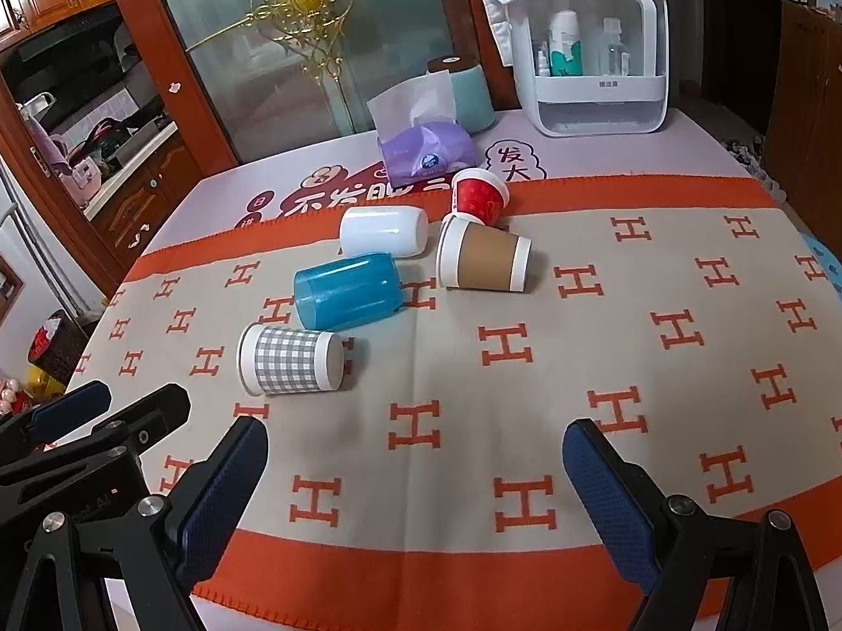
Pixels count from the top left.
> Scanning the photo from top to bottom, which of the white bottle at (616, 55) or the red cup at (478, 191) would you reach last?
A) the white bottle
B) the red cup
B
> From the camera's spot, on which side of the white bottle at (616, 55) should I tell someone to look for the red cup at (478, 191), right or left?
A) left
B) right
A
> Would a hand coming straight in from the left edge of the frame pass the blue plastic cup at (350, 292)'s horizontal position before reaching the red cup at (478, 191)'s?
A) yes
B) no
A
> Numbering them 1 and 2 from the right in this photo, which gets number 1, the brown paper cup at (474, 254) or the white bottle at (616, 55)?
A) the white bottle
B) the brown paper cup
A
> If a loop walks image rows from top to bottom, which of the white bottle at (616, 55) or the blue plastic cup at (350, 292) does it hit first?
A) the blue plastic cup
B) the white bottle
B
